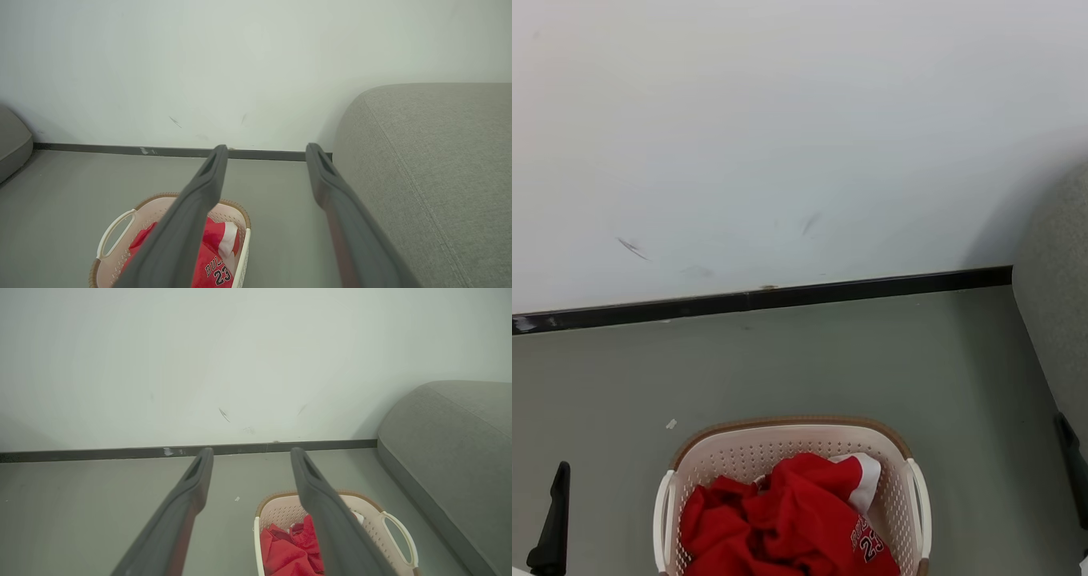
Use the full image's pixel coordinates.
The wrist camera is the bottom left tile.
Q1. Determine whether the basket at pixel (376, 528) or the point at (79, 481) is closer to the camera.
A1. The basket at pixel (376, 528)

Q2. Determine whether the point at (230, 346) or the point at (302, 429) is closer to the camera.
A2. The point at (230, 346)

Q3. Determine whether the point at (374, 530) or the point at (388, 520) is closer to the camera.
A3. The point at (374, 530)

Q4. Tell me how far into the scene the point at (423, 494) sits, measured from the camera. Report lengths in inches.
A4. 20.4 inches

